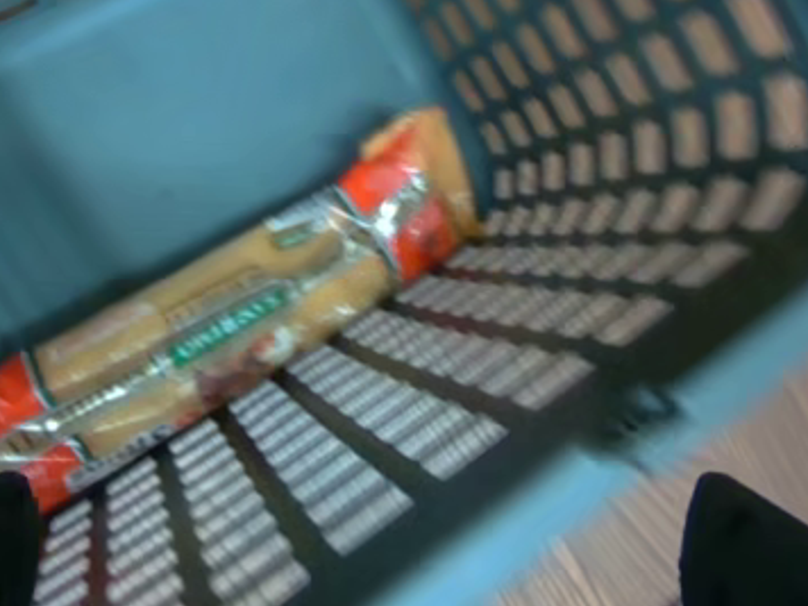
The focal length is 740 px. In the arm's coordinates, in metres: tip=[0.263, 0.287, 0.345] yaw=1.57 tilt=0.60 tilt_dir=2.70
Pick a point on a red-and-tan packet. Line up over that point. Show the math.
Red-and-tan packet: pixel (209, 334)
Going straight down, the gripper lands at: (185, 366)
Offset right in the picture: about 0.011 m
Offset up in the picture: about 0.015 m
Picture right, in the arm's axes = (cos(yaw), sin(yaw)) = (cos(1.57), sin(1.57)) = (0.001, 1.000)
Picture up, in the arm's axes = (-sin(yaw), cos(yaw)) = (-1.000, 0.001)
Move = offset right * picture right + offset up * picture up = 0.011 * (0.001, 1.000) + 0.015 * (-1.000, 0.001) = (-0.015, 0.011) m
Goal = tip + move = (0.263, 0.287) + (-0.015, 0.011) = (0.248, 0.298) m
Length of the move = sqrt((-0.015)^2 + 0.011^2) = 0.019 m
Already lined up (within 0.02 m)? 0.019 < 0.02, so yes
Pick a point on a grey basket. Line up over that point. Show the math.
Grey basket: pixel (802, 139)
Going straight down, the gripper lands at: (185, 366)
Offset right in the picture: about 0.203 m
Offset up in the picture: about 0.091 m
Picture right, in the arm's axes = (cos(yaw), sin(yaw)) = (cos(1.57), sin(1.57)) = (0.001, 1.000)
Picture up, in the arm's axes = (-sin(yaw), cos(yaw)) = (-1.000, 0.001)
Move = offset right * picture right + offset up * picture up = 0.203 * (0.001, 1.000) + 0.091 * (-1.000, 0.001) = (-0.091, 0.203) m
Goal = tip + move = (0.263, 0.287) + (-0.091, 0.203) = (0.172, 0.490) m
Length of the move = sqrt((-0.091)^2 + 0.203^2) = 0.222 m
Already lined up (within 0.02 m)? 0.222 >= 0.02, so no
